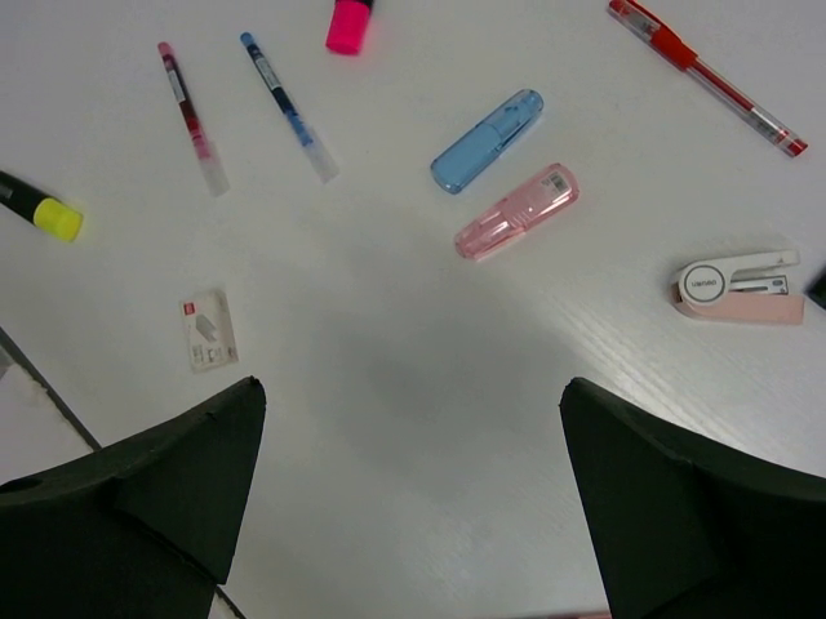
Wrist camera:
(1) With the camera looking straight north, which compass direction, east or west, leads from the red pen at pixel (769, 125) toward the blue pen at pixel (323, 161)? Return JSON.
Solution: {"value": "west"}
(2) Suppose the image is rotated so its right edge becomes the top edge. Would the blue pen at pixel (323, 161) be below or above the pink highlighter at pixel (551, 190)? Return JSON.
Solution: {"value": "below"}
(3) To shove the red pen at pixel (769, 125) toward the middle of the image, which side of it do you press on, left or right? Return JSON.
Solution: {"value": "right"}
